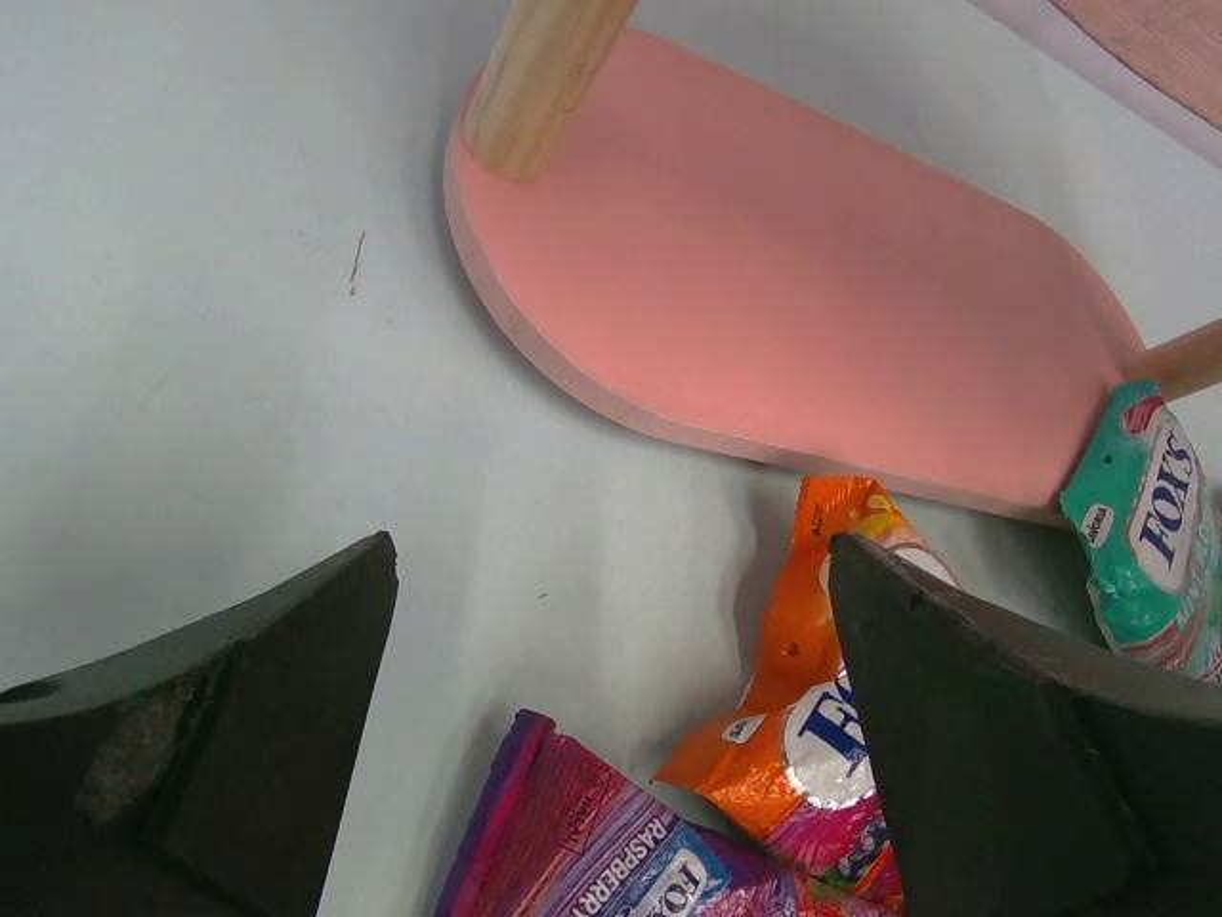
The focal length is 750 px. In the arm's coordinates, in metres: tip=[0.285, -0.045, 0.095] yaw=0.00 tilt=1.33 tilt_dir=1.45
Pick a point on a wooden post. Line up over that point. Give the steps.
Wooden post: pixel (554, 46)
Going straight down, the gripper lands at: (484, 631)
Gap right in the image ~ -0.017 m (measured in the arm's xy plane; from this camera angle, the point appears right of the landing spot)
Gap up in the image ~ 0.140 m
Image right, in the arm's axes = (cos(yaw), sin(yaw)) = (cos(0.00), sin(0.00)) = (1.000, 0.000)
Image up, in the arm's axes = (-sin(yaw), cos(yaw)) = (0.000, 1.000)
Move = gap right * image right + gap up * image up = -0.017 * (1.000, 0.000) + 0.140 * (0.000, 1.000) = (-0.017, 0.140) m
Goal = tip + move = (0.285, -0.045) + (-0.017, 0.140) = (0.268, 0.095) m
Distance to move = sqrt((-0.017)**2 + 0.140**2) = 0.141 m
Lined up to begin with (within 0.02 m)? 0.141 >= 0.02, so no
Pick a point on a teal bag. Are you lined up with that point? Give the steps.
Teal bag: pixel (1138, 497)
Going straight down, the gripper lands at: (484, 631)
Gap right in the image ~ 0.271 m
Gap up in the image ~ 0.072 m
Image right, in the arm's axes = (cos(yaw), sin(yaw)) = (cos(0.00), sin(0.00)) = (1.000, 0.000)
Image up, in the arm's axes = (-sin(yaw), cos(yaw)) = (0.000, 1.000)
Move = gap right * image right + gap up * image up = 0.271 * (1.000, 0.000) + 0.072 * (0.000, 1.000) = (0.271, 0.072) m
Goal = tip + move = (0.285, -0.045) + (0.271, 0.072) = (0.556, 0.027) m
Distance to move = sqrt(0.271**2 + 0.072**2) = 0.280 m
Lined up (within 0.02 m)? 0.280 >= 0.02, so no
